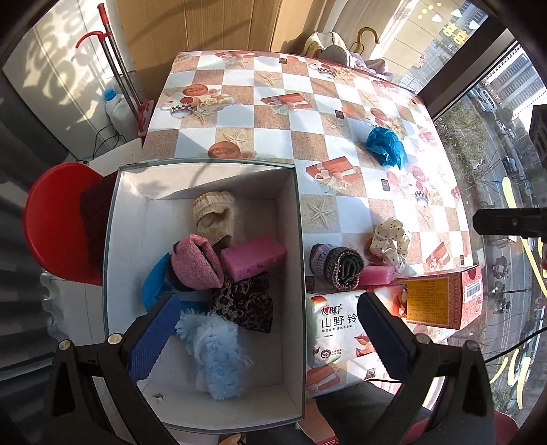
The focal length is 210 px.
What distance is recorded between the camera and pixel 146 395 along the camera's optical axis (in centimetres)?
17.6

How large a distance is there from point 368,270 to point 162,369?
1.057 feet

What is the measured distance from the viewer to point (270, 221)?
0.993 ft

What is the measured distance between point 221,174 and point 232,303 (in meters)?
0.147

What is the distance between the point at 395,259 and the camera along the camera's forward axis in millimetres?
287

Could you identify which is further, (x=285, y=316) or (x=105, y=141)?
(x=105, y=141)

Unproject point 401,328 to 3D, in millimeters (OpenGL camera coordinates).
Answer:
(55, -39, -68)

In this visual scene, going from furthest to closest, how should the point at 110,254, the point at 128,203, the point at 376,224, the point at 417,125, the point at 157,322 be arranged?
the point at 417,125 > the point at 376,224 > the point at 128,203 > the point at 110,254 > the point at 157,322

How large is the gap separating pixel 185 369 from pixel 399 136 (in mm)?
637

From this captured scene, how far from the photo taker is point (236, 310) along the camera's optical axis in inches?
8.68

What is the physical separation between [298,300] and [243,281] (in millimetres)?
70

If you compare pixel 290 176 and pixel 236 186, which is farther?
pixel 236 186

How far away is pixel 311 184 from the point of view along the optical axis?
329 millimetres

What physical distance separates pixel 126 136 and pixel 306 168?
3.156 feet

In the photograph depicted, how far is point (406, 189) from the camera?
0.367 metres

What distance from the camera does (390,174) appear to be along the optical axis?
36.7 cm

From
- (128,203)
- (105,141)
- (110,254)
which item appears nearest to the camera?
(110,254)

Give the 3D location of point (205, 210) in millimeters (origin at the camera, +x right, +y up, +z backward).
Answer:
(-75, 28, -245)

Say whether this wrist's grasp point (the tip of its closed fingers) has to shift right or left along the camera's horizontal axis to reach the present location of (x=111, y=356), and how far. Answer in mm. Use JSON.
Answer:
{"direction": "left", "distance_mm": 56}

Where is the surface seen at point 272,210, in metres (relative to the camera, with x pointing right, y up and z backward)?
(0.007, 0.034, -0.307)

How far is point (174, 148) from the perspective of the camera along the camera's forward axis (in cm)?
30.6

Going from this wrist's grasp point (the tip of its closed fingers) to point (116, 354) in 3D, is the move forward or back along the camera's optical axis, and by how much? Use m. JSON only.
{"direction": "back", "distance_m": 0.078}

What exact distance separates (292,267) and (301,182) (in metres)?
0.159

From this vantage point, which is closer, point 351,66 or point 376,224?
point 376,224

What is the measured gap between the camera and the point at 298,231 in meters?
0.207

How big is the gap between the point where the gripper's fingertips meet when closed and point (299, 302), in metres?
0.080

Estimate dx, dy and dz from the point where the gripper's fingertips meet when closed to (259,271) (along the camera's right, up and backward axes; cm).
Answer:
(-1.0, -0.9, -10.9)
